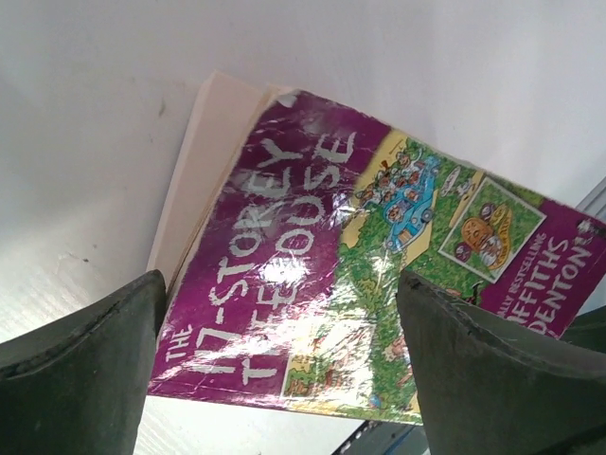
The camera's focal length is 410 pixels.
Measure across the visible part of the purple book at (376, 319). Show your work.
True span: about 12.2 cm
Edge pixels: (334, 414), (450, 157)
Apparent span = sqrt((450 - 334)^2 + (414 - 157)^2) = 282 px
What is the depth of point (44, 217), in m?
0.15
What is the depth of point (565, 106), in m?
0.35
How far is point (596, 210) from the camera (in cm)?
47.7
